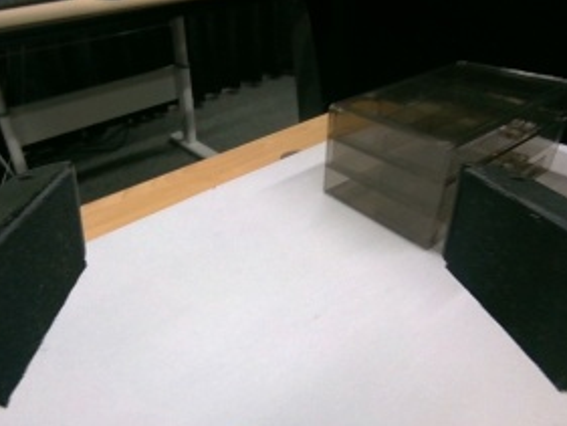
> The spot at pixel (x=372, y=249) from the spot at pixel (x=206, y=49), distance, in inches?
91.3
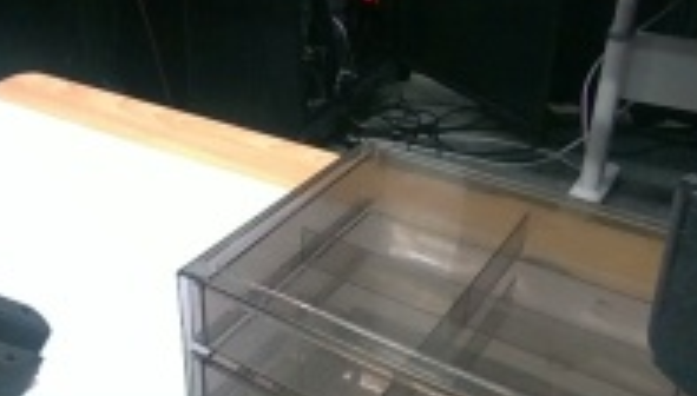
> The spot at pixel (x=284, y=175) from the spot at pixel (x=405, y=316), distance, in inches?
10.5
